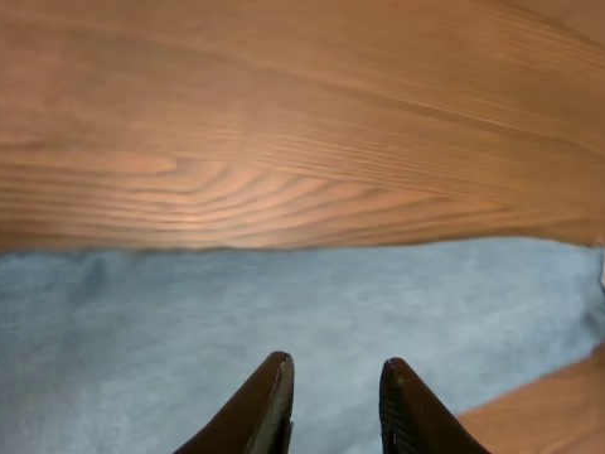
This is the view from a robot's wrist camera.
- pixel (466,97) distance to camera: 17.3 in
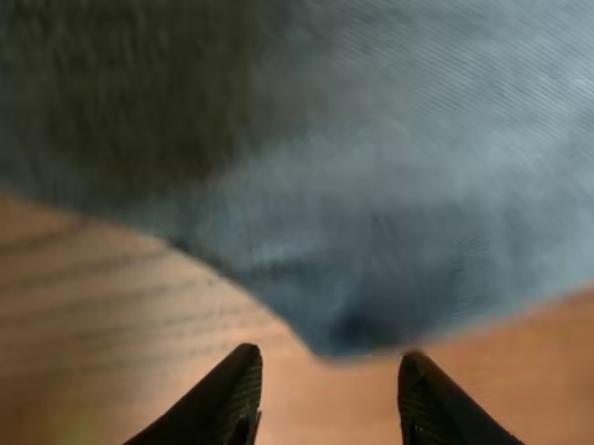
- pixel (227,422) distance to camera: 2.7 in
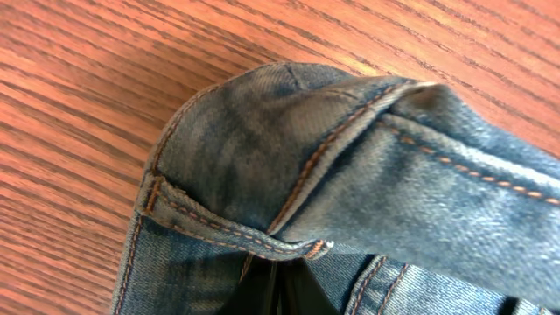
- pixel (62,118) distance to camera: 3.9 in
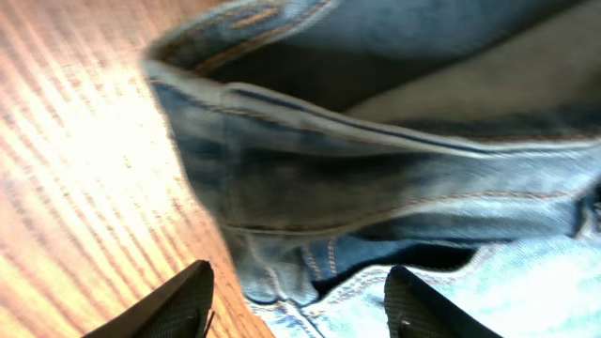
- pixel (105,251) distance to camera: 4.4 in
